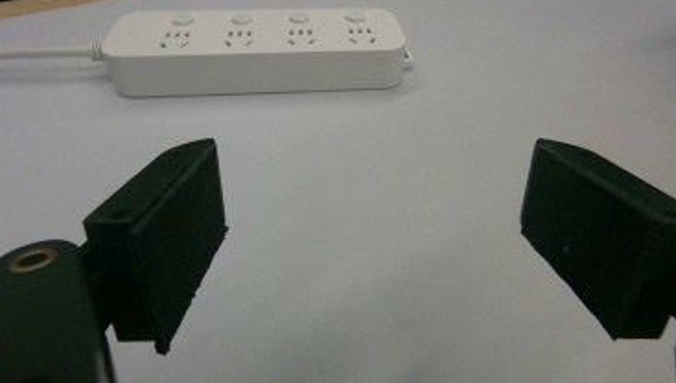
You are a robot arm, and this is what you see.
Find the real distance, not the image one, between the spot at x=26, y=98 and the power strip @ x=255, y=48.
6.3 in

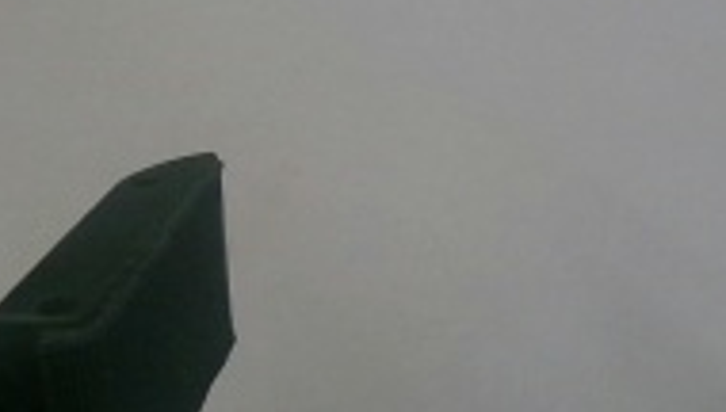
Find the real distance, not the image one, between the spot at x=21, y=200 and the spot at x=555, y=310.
5.3 in

